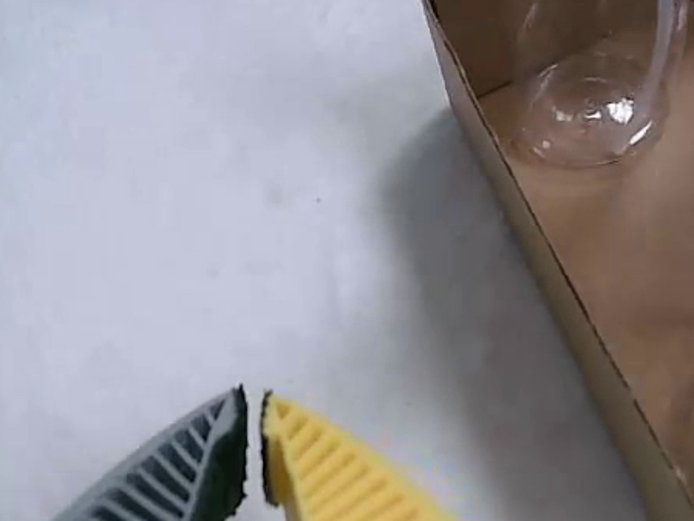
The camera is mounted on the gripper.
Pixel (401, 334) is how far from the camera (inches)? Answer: 7.9 in
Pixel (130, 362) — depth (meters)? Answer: 0.214 m
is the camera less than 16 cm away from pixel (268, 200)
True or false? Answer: False
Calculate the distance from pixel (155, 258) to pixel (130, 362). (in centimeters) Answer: 3.6 cm
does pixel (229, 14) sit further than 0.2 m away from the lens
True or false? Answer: True
